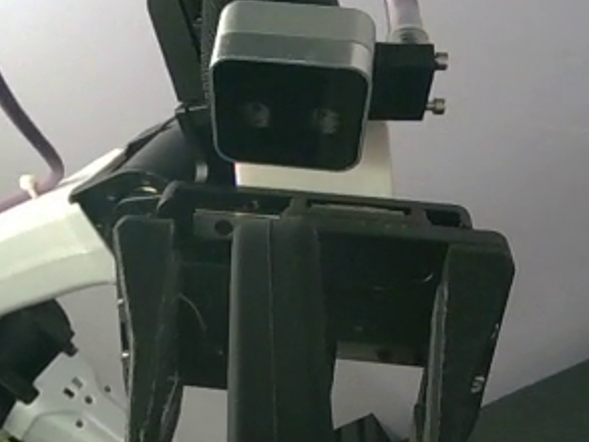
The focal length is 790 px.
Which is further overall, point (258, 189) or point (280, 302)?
point (258, 189)

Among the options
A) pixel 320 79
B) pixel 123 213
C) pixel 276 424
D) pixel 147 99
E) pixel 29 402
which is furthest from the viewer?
pixel 147 99

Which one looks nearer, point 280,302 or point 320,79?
point 280,302

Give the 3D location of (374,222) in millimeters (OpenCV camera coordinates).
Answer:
(25, 1, 245)

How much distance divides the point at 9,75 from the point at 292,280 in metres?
0.710

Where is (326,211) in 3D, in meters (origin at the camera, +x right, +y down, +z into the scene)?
(0.010, -0.003, 0.251)

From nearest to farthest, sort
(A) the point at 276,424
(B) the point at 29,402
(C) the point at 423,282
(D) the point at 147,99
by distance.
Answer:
1. (A) the point at 276,424
2. (C) the point at 423,282
3. (B) the point at 29,402
4. (D) the point at 147,99

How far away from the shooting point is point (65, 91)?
2.467ft

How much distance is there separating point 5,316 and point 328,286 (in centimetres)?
33.8

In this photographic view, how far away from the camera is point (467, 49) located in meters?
0.720

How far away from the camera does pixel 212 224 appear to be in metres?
0.257

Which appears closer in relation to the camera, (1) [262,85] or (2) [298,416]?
(2) [298,416]

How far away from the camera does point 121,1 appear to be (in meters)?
0.713

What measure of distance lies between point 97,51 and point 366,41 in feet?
1.880

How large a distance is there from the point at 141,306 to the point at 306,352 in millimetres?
124

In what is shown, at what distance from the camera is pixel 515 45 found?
2.351ft

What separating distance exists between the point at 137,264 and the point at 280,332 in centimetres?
12.9

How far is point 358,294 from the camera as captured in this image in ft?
0.832

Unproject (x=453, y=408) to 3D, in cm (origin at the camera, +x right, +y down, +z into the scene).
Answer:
(4.1, 4.8, 20.1)

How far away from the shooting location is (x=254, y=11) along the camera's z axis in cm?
21.2

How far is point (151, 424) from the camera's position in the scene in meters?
0.194

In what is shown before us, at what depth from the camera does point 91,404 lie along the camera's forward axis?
0.536 m

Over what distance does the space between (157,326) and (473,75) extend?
22.67 inches
